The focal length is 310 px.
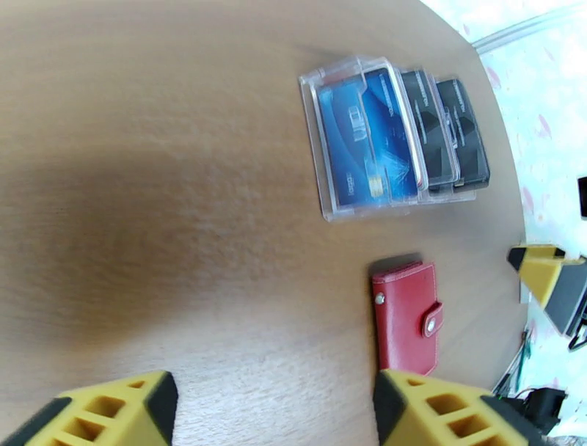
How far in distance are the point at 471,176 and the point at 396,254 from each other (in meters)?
0.088

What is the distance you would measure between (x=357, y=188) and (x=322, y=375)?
0.411ft

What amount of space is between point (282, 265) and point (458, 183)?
14.5 cm

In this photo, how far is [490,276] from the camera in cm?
34.8

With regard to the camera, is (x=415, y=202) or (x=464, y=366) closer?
(x=415, y=202)

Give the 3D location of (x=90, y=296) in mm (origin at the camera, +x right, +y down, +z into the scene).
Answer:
(-92, 31, 126)

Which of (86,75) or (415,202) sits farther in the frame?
(415,202)

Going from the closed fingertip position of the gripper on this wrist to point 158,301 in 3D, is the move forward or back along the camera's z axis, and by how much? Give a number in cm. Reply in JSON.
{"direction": "forward", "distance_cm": 5.4}

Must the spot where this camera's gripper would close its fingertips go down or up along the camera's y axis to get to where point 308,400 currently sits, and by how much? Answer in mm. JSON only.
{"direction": "down", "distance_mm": 63}

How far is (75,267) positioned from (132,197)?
4.6 cm

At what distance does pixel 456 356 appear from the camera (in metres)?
0.285

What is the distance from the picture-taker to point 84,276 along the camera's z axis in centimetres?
12.5

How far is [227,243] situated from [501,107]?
75.2cm

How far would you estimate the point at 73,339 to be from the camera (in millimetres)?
118

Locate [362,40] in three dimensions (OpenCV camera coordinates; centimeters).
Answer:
(8.1, -18.8, 25.3)

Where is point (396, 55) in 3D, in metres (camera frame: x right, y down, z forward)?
(0.129, -0.195, 0.281)

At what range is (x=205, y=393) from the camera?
0.490 ft

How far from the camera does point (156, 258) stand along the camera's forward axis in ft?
0.478

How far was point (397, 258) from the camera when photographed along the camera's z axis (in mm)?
236

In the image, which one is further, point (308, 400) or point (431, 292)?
point (431, 292)

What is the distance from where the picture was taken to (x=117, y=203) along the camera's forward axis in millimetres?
137

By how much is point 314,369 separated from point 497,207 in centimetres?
39.4

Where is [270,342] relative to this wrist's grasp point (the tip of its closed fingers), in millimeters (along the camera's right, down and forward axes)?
(-8, 17, 83)

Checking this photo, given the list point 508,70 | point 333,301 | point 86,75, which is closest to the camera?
point 86,75

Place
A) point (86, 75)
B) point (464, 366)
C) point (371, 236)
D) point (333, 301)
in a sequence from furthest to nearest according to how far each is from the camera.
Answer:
point (464, 366) > point (371, 236) > point (333, 301) > point (86, 75)

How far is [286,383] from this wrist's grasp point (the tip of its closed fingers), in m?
0.097

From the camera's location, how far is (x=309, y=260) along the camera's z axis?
0.630 ft
